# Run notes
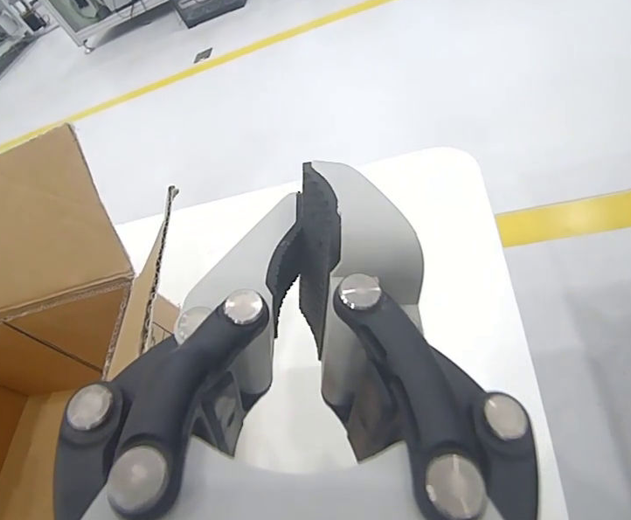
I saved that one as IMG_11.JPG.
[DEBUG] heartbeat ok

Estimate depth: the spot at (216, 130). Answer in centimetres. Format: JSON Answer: {"value_cm": 184.3}
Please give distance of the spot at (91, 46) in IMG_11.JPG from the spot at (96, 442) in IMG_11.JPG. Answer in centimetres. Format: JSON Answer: {"value_cm": 418.2}
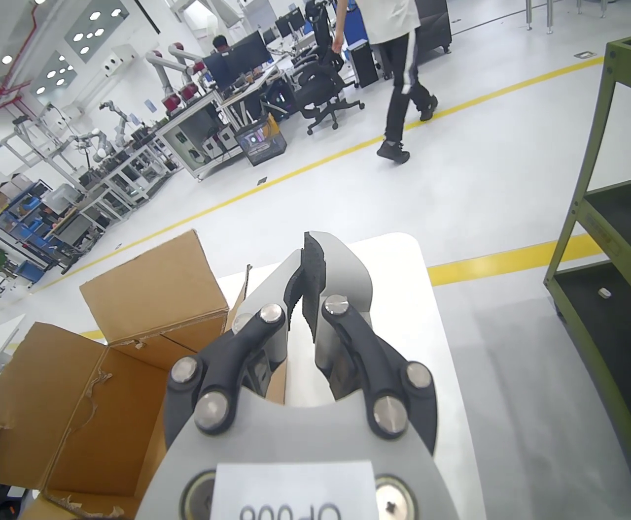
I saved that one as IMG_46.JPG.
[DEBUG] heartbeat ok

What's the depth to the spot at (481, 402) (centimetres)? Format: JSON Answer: {"value_cm": 68.9}
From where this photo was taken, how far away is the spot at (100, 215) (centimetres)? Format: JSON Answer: {"value_cm": 462.0}
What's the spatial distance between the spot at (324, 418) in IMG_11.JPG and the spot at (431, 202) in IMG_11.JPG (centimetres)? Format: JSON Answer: {"value_cm": 23.3}
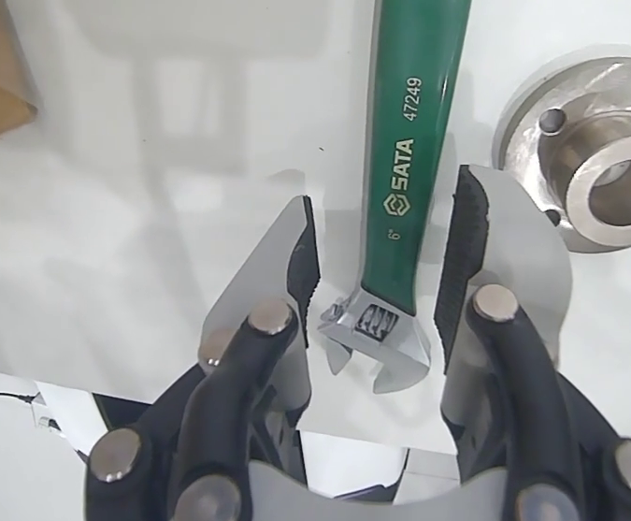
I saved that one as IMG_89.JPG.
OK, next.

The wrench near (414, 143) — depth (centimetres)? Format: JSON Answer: {"value_cm": 11.7}
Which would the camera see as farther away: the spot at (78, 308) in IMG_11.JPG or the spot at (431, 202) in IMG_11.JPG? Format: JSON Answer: {"value": "spot at (431, 202) in IMG_11.JPG"}
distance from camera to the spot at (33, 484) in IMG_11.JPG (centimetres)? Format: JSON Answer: {"value_cm": 44.4}
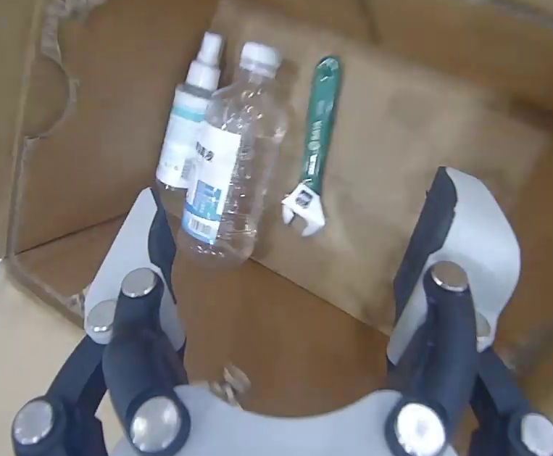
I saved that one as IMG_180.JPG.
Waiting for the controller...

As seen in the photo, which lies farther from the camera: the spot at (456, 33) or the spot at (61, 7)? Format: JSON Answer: {"value": "spot at (61, 7)"}
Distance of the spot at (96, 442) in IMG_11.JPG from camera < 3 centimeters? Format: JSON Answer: {"value": false}
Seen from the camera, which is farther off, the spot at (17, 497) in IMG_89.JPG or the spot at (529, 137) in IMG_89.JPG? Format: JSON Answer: {"value": "spot at (17, 497) in IMG_89.JPG"}
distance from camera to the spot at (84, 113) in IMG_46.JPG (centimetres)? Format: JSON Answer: {"value_cm": 513.7}
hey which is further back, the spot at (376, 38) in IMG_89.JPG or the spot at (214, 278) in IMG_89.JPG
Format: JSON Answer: {"value": "spot at (214, 278) in IMG_89.JPG"}
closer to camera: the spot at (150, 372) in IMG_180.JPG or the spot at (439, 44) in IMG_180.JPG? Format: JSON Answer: {"value": "spot at (150, 372) in IMG_180.JPG"}
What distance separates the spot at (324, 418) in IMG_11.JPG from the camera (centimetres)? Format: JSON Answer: {"value_cm": 37.5}
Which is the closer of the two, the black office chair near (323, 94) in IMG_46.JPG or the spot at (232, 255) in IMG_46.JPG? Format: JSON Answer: {"value": "spot at (232, 255) in IMG_46.JPG"}
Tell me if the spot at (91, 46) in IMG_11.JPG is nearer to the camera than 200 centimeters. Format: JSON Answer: {"value": false}
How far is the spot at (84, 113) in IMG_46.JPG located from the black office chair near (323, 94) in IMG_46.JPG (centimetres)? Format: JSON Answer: {"value_cm": 609.6}
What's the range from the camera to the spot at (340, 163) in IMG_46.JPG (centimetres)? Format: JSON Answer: {"value_cm": 204.5}
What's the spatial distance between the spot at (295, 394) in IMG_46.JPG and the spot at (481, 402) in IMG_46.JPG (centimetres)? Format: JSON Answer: {"value_cm": 69.8}
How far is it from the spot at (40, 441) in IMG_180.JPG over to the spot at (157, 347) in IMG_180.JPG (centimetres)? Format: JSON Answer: {"value_cm": 2.9}
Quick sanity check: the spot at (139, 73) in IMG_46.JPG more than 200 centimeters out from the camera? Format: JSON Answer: {"value": true}
